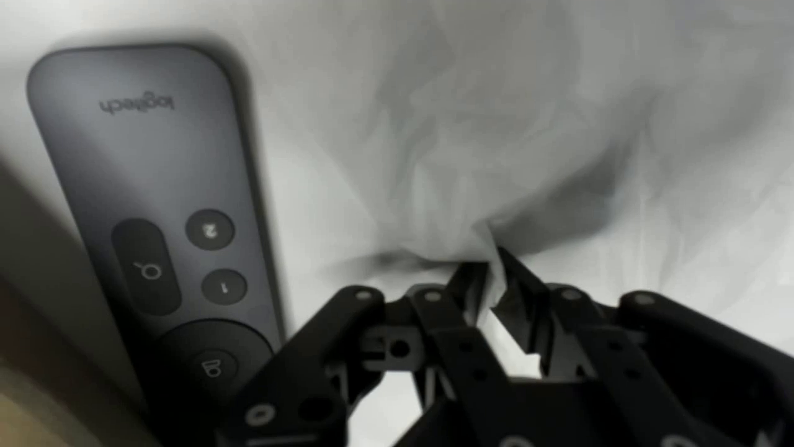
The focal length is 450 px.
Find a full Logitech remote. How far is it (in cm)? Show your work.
Position in the image: (155, 161)
Opposite edges: (91, 259), (257, 193)
Size in the image = √((257 - 91)² + (259 - 193)²) = 179 px
Physical size ≈ 4.9 cm
Distance = focal length × physical size / size in the image = 450 × 4.9 / 179 = 12.3 cm
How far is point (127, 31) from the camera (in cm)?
11.2
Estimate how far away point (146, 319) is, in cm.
13.7
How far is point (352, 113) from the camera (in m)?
0.133
